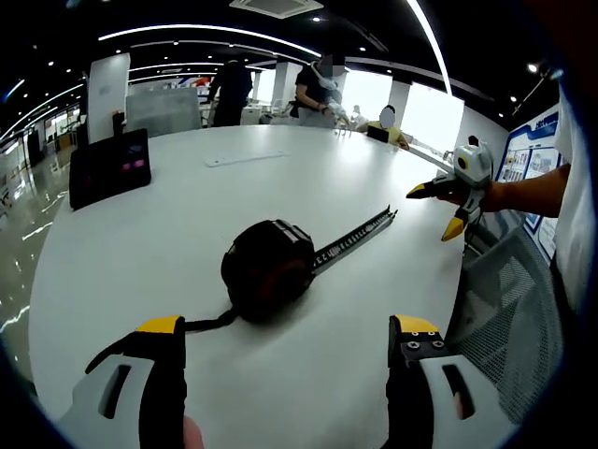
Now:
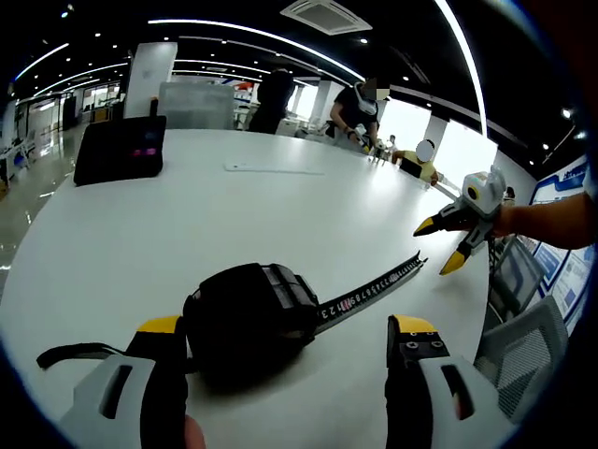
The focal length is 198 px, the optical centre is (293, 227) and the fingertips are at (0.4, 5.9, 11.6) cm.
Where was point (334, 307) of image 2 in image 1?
[325, 254]
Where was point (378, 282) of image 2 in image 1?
[357, 232]
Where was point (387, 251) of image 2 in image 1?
[361, 208]
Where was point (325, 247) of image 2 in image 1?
[309, 213]
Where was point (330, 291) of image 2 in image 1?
[320, 243]
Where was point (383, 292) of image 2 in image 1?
[362, 239]
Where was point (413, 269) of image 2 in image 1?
[386, 220]
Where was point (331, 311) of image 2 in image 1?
[323, 257]
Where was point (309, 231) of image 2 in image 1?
[293, 203]
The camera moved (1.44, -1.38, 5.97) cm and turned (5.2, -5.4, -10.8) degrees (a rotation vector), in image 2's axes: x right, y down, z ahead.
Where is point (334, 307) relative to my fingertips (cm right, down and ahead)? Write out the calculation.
Match in image 1: (325, 254)
Lens distortion: too large to triangulate
Estimated depth ~ 18.6 cm
Right of the camera ~ 4.1 cm
Down from the camera ~ 8.0 cm
From the fingertips = (right, down, depth) - fingertips = (4.1, 8.0, 18.6) - (0.4, 5.9, 11.6) = (3.7, 2.1, 7.0) cm
Between the fingers? no
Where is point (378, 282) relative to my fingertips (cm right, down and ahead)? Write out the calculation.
Match in image 1: (357, 232)
Lens distortion: too large to triangulate
Estimated depth ~ 23.2 cm
Right of the camera ~ 11.0 cm
Down from the camera ~ 7.0 cm
From the fingertips = (right, down, depth) - fingertips = (11.0, 7.0, 23.2) - (0.4, 5.9, 11.6) = (10.6, 1.1, 11.6) cm
Between the fingers? no
